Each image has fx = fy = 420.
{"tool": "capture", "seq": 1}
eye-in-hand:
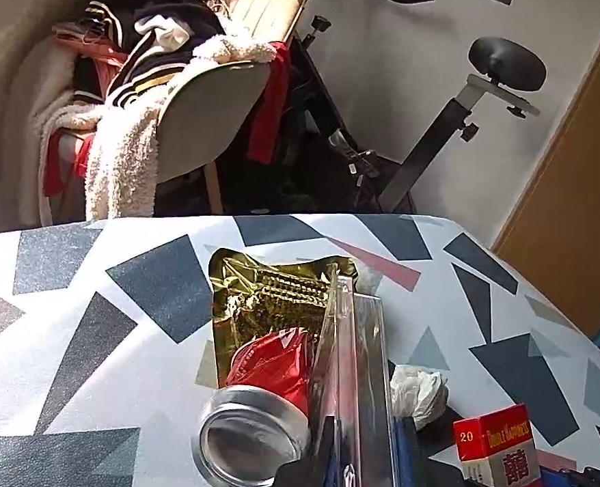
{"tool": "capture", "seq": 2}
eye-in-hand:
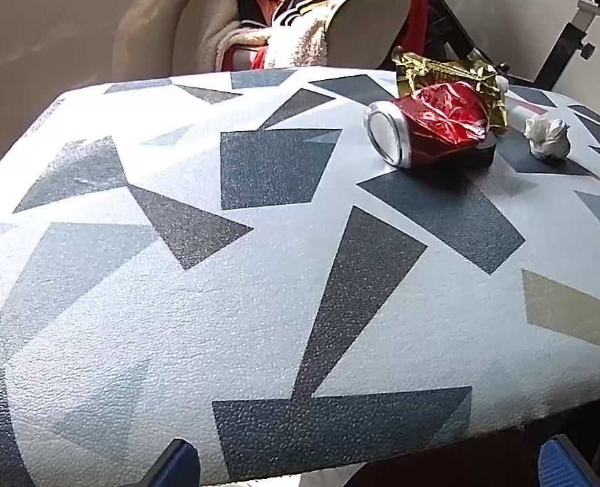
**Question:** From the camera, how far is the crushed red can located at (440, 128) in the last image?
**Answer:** Around 315 mm.

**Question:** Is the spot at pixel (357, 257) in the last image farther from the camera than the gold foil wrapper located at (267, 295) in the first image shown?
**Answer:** No.

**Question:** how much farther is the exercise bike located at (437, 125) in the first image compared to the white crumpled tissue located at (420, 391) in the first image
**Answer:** Around 728 mm.

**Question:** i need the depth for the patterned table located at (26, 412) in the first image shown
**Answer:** Around 246 mm.

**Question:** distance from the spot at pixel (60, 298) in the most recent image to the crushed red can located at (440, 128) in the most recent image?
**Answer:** Around 296 mm.

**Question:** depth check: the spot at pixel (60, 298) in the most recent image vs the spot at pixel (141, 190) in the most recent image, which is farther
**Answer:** The spot at pixel (141, 190) in the most recent image.

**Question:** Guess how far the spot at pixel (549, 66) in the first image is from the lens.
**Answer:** Around 998 mm.

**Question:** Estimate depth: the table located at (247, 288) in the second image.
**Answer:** Around 230 mm.

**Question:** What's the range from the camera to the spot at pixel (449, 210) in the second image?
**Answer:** Around 297 mm.

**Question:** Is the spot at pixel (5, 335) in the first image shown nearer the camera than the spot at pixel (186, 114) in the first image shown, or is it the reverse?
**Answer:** The spot at pixel (5, 335) in the first image shown.

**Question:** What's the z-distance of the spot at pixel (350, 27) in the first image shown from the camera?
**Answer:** Around 1315 mm.

